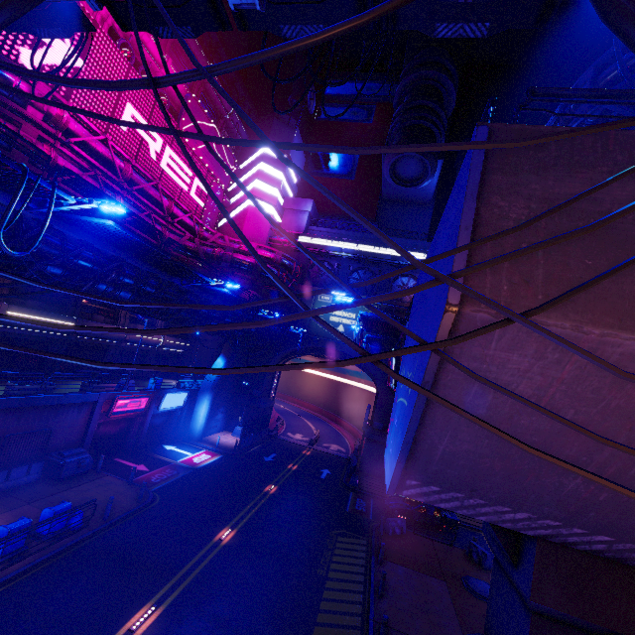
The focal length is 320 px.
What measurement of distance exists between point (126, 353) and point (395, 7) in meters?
34.9

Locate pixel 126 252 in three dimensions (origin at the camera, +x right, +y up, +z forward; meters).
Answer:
(-7.74, 2.63, 12.87)

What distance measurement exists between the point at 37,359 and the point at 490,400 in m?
29.3

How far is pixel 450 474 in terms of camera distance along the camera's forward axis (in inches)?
236

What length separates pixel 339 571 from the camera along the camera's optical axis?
641 inches

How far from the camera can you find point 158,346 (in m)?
33.6

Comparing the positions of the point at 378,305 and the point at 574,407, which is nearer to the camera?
the point at 574,407

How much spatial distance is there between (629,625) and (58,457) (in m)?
24.1

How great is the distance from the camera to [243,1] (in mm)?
3744

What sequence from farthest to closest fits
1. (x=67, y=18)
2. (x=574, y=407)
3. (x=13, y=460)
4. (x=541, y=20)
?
(x=13, y=460)
(x=67, y=18)
(x=541, y=20)
(x=574, y=407)

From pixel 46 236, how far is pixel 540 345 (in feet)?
47.0

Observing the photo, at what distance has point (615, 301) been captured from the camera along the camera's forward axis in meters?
3.77

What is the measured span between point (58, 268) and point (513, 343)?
15.4 m

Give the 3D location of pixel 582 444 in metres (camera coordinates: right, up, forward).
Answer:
(3.93, -1.89, 4.70)

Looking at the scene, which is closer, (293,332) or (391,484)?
(391,484)

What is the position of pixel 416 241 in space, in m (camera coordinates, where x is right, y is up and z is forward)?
(12.61, 9.70, 40.56)

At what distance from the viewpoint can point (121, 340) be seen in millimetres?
28672

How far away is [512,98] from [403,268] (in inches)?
2829

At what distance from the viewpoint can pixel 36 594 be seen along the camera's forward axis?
11.1 meters

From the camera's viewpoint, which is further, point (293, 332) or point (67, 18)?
point (293, 332)

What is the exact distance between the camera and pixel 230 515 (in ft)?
62.7

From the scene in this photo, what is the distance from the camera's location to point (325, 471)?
3114cm

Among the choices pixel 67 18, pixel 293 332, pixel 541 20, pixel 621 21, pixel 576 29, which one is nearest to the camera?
pixel 621 21
